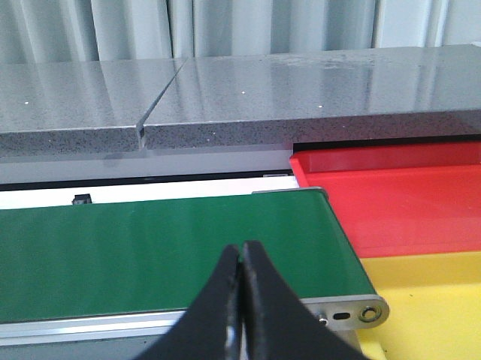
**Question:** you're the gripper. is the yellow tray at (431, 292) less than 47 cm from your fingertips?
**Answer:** Yes

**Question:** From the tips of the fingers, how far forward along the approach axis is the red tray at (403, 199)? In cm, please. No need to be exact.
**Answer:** Around 33 cm to go.

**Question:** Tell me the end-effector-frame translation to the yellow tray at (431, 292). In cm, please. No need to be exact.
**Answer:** Move 17 cm to the right, 14 cm down and 17 cm forward.

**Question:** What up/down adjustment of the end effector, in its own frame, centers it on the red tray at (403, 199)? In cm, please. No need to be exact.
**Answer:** The up/down offset of the red tray at (403, 199) from the tool axis, in the gripper's own frame, is 13 cm down.

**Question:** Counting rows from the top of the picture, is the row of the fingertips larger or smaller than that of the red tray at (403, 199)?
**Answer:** The row number is larger for the fingertips.

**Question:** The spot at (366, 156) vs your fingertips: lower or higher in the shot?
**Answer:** The spot at (366, 156) is higher in the shot.

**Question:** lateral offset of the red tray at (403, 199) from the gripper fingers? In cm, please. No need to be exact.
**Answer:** 21 cm to the right, approximately.

